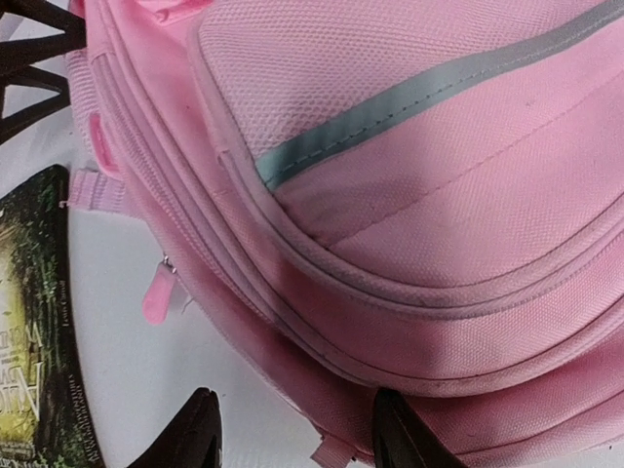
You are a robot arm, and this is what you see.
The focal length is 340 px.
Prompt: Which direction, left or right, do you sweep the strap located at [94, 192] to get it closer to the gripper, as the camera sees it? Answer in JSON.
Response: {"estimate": "right"}

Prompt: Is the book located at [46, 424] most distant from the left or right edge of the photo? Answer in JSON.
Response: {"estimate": "right"}

